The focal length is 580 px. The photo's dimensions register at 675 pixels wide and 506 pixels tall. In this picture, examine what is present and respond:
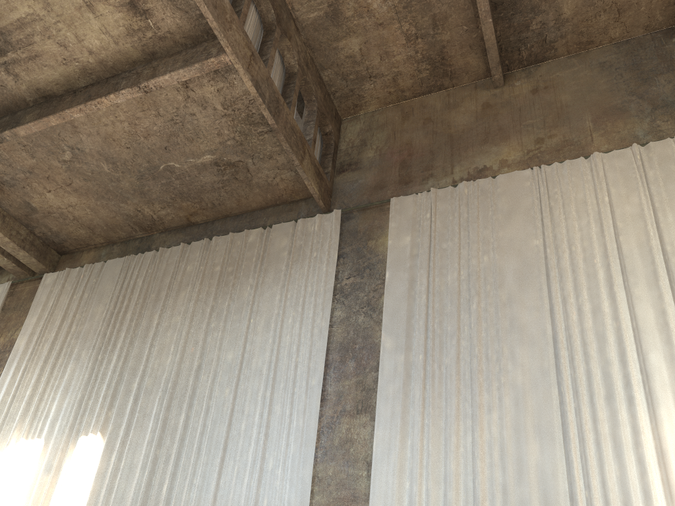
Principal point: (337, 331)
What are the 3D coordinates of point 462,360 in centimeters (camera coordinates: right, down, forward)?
(182, 42, 844)

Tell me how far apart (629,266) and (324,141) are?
6.72m

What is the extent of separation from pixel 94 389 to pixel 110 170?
438cm

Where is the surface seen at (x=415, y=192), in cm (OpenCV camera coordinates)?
(144, -258, 1071)

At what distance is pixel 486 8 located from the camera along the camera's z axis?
32.8 feet

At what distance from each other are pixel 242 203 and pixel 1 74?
4666 mm

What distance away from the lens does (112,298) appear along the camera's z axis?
12.3 metres

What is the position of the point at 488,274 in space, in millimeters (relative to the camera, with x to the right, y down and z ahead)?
(2342, -881, 8969)

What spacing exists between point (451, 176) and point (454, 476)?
18.5 ft

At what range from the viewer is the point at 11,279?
1462cm

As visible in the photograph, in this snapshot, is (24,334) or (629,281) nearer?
(629,281)

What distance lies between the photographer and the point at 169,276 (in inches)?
471

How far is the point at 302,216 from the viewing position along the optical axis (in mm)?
11573

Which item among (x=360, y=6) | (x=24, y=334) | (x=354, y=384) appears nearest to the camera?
(x=354, y=384)

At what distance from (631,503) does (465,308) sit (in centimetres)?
352

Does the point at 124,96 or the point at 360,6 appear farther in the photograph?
the point at 360,6

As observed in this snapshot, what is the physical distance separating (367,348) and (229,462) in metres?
2.82

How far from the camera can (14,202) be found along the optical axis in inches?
501

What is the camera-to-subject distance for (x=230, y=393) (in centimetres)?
976

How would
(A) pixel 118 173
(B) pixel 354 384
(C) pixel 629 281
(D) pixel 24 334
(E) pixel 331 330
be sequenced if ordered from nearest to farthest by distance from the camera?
(C) pixel 629 281 → (B) pixel 354 384 → (E) pixel 331 330 → (A) pixel 118 173 → (D) pixel 24 334

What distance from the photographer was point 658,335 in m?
7.49

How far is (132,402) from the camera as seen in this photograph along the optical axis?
34.3 feet

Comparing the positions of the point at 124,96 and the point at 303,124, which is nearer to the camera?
the point at 124,96
